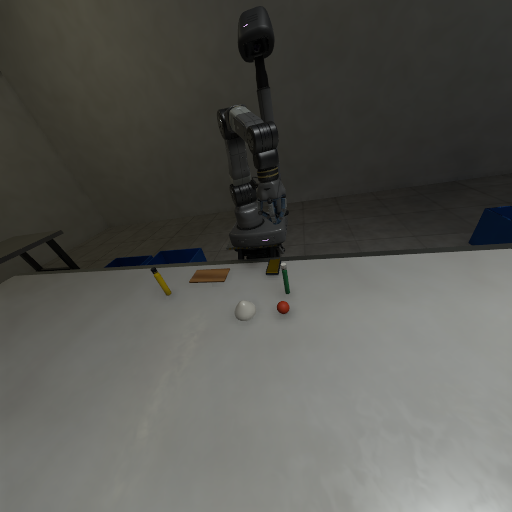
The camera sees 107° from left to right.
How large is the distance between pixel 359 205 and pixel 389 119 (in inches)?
49.78

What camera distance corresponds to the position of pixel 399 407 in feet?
1.124

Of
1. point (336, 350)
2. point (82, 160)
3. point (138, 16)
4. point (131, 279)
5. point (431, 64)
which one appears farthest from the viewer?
point (82, 160)

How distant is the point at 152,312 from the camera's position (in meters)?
0.683

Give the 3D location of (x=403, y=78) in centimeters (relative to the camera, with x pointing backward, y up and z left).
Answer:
(-251.5, 237.5, -197.3)

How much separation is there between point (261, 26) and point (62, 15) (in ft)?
15.058

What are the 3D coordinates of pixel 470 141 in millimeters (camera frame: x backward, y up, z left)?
(-2757, 1679, -3146)

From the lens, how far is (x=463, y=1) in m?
2.099

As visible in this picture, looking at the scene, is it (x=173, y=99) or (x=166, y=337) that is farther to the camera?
(x=173, y=99)

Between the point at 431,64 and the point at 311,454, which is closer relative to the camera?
the point at 311,454

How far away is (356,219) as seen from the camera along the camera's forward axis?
8.803 feet

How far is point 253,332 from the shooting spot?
0.531 metres

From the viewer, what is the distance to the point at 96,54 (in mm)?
2948

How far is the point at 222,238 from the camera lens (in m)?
3.057

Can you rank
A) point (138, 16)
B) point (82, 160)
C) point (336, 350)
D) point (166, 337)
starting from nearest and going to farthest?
point (336, 350)
point (166, 337)
point (138, 16)
point (82, 160)

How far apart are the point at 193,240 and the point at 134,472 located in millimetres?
3074

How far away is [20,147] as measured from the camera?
3.504 m

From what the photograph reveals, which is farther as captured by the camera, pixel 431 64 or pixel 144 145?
pixel 144 145

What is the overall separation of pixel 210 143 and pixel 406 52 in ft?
9.713

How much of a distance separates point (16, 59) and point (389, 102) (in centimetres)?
607.7

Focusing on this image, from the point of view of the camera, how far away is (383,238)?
2.192m

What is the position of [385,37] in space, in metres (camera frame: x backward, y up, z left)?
(-2.343, 2.723, -1.614)

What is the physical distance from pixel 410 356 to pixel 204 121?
3.958 m
